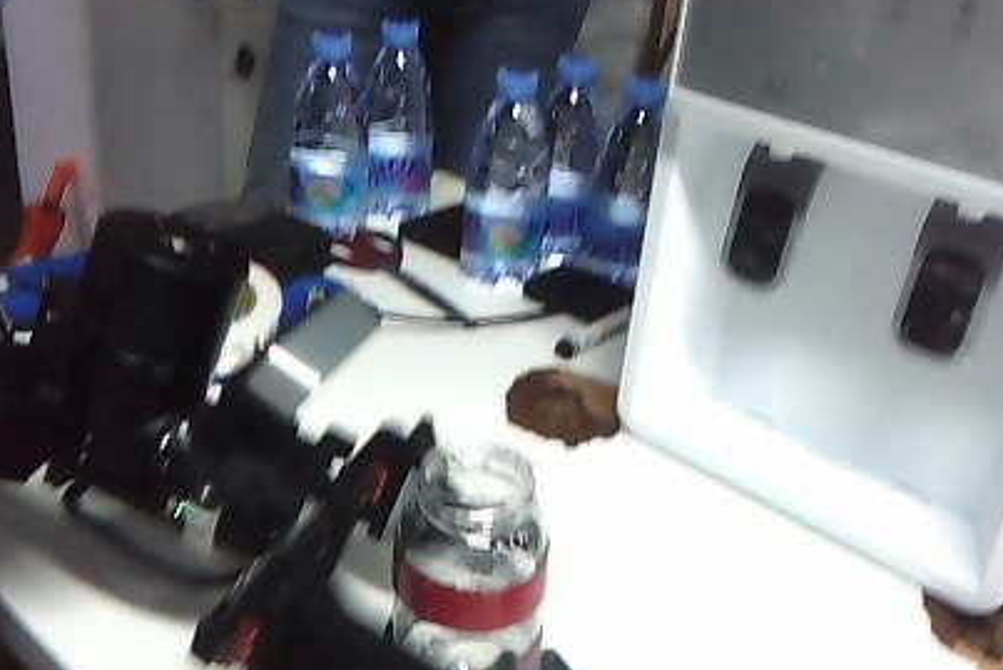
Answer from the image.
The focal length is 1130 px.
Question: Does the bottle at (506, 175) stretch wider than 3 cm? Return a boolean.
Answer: True

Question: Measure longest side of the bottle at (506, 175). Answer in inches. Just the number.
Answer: 6.3

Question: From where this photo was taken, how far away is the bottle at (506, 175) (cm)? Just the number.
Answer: 86.8

